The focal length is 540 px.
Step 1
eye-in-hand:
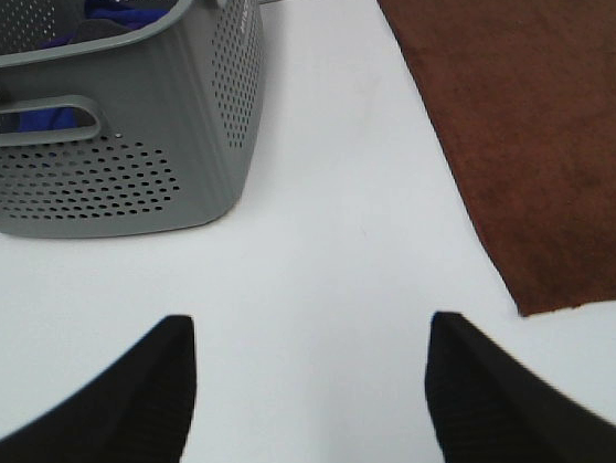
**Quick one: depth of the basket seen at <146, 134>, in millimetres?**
380mm

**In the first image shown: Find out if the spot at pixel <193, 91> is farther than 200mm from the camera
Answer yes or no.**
Yes

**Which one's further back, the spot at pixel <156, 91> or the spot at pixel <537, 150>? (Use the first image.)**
The spot at pixel <537, 150>

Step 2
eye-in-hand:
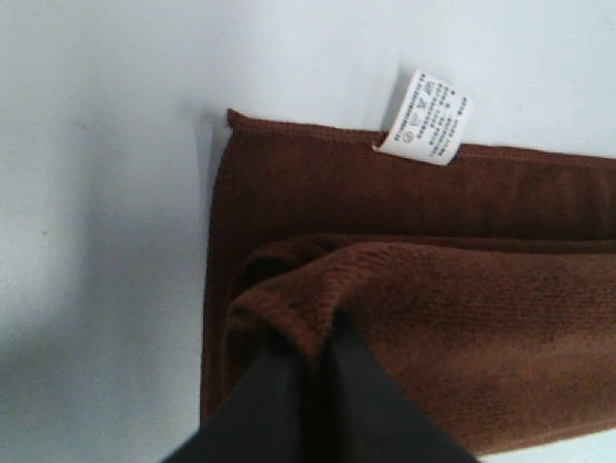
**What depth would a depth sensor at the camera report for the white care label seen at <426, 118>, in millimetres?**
179mm

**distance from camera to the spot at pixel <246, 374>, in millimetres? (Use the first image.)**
388mm

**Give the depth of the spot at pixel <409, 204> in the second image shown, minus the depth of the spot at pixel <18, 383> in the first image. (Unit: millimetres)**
-213mm

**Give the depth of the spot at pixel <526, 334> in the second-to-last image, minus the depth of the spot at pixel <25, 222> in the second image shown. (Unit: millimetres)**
231mm

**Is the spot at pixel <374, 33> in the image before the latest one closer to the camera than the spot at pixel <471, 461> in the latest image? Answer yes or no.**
No

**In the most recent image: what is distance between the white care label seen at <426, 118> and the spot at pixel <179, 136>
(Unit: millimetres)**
80mm

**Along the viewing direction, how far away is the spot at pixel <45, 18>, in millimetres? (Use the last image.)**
150mm

